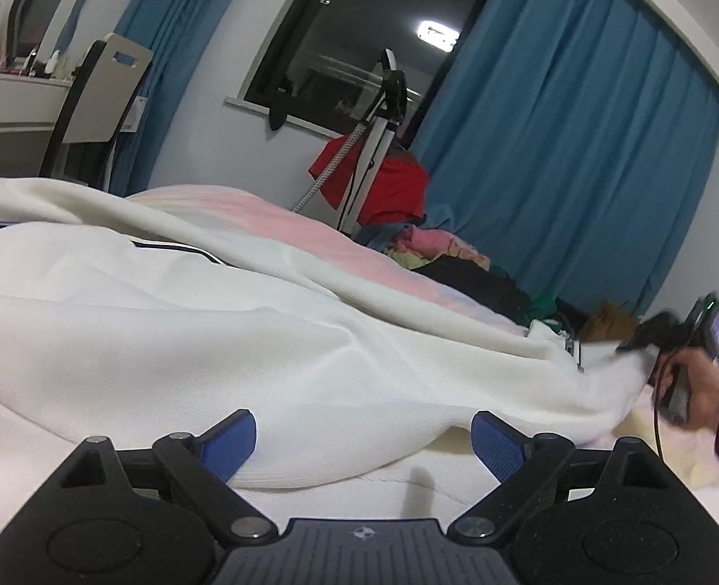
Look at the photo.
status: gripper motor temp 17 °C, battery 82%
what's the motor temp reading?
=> 17 °C
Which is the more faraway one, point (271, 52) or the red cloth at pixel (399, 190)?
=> Point (271, 52).
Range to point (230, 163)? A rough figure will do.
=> About 1.8 meters.
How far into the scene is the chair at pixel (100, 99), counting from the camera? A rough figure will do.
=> About 1.0 meters.
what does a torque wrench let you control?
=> How tightly a fastener is turned
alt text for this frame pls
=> Gripper view of white fabric spread out in a room with blue curtains.
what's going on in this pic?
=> A black gripper with blue pads is over a large white garment, with a hand holding another device at the right and blue curtains, a chair and piled clothes behind.
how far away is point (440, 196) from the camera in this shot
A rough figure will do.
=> About 1.7 meters.
